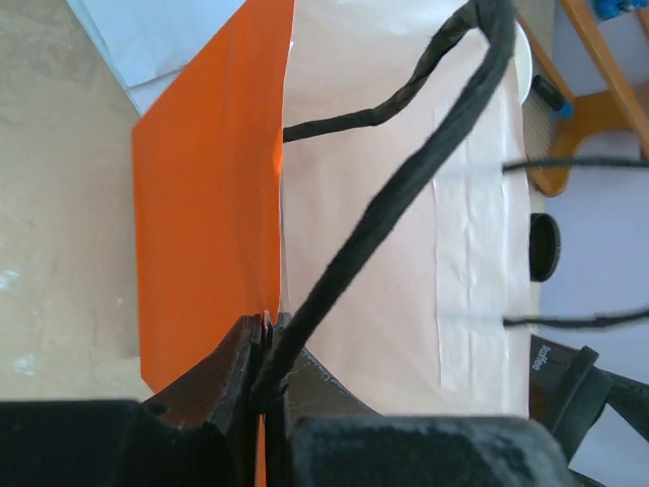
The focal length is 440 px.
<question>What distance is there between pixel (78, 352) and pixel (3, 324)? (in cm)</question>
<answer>6.1 centimetres</answer>
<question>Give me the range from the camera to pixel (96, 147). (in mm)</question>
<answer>346 millimetres</answer>
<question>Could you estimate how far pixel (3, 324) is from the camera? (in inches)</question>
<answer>12.3 inches</answer>
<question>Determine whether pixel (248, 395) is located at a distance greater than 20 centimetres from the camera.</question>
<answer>No</answer>
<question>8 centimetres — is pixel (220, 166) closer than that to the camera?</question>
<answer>No</answer>
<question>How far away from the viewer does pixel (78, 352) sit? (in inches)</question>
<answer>13.7 inches</answer>
